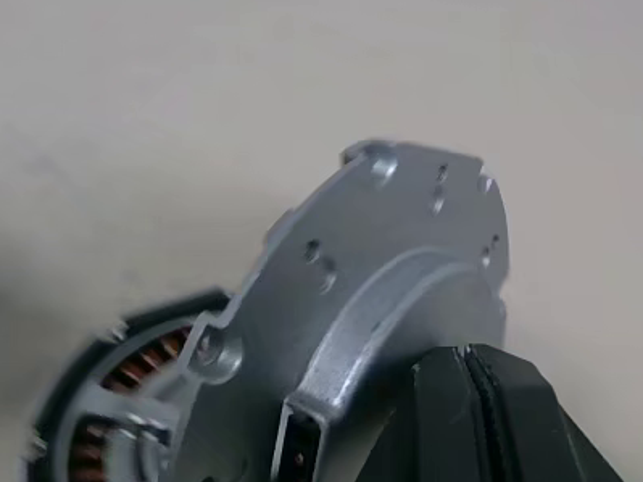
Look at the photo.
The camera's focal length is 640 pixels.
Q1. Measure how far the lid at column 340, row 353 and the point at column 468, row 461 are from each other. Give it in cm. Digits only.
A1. 2.8

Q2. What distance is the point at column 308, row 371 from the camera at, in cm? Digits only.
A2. 8.7

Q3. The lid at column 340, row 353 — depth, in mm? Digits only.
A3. 87

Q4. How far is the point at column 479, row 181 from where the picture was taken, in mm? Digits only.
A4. 112

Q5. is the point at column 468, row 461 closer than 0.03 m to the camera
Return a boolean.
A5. false

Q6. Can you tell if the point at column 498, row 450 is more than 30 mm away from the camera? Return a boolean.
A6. true

